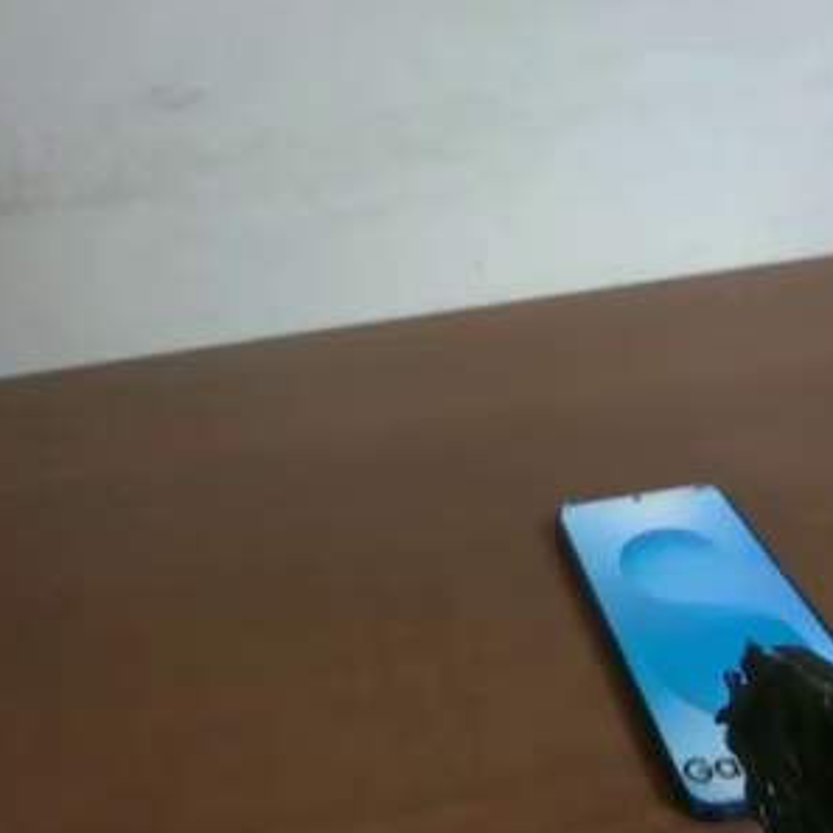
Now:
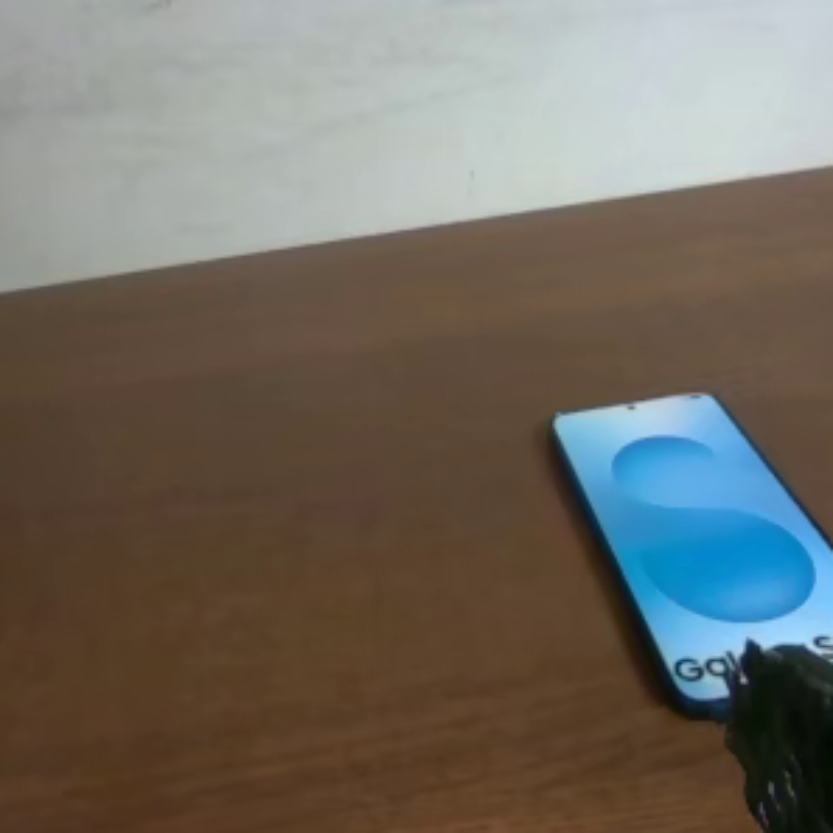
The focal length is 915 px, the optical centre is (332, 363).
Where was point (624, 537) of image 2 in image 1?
[631, 631]
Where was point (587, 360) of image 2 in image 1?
[593, 449]
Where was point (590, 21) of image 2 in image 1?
[592, 118]
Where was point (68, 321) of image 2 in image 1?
[84, 404]
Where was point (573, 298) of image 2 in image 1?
[579, 386]
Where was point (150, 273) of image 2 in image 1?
[164, 357]
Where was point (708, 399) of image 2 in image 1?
[712, 492]
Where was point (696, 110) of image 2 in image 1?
[697, 202]
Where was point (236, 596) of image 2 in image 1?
[248, 688]
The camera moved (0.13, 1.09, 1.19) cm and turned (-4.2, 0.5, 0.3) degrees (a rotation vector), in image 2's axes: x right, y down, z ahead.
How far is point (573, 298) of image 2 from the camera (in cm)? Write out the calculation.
In image 1: (579, 386)
Lens distortion: small
Corrected for the turn = (579, 386) rotated by (4.2, -0.5, -0.3) degrees = (571, 318)
Disparity in y = 318 - 298 = 20 px
Pixels from centre = 318 - 363 = -45 px
Depth = (focal length · move down - pixels from centre · move ahead) / disparity = (915 · 1.09 - (-45) · 1.19) / 20 = (997.35 - (-53.55)) / 20 = 1050.9 / 20 = 52.5 cm
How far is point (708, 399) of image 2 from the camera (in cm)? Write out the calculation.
In image 1: (712, 492)
Lens distortion: small
Corrected for the turn = (712, 492) rotated by (4.2, -0.5, -0.3) degrees = (700, 422)
Disparity in y = 422 - 399 = 23 px
Pixels from centre = 422 - 363 = 59 px
Depth = (focal length · move down - pixels from centre · move ahead) / disparity = (915 · 1.09 - 59 · 1.19) / 23 = (997.35 - 70.21) / 23 = 927.14 / 23 = 40.3 cm
